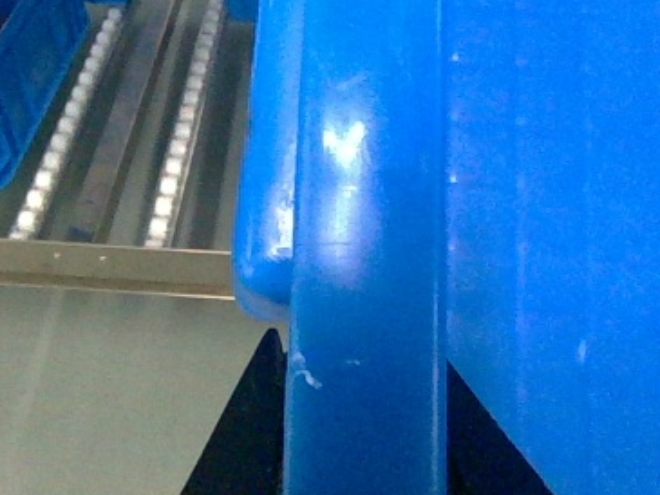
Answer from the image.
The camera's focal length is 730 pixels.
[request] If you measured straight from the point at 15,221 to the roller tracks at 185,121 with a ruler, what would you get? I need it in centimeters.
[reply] 27.1 centimeters
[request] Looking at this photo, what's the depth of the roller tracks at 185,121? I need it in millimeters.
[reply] 1016 millimeters
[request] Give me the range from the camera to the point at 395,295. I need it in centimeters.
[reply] 6.9 centimeters
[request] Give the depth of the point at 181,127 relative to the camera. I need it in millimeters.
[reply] 1011 millimeters
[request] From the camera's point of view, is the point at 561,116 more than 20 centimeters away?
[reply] yep
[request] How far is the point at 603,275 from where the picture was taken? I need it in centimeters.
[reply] 24.1 centimeters
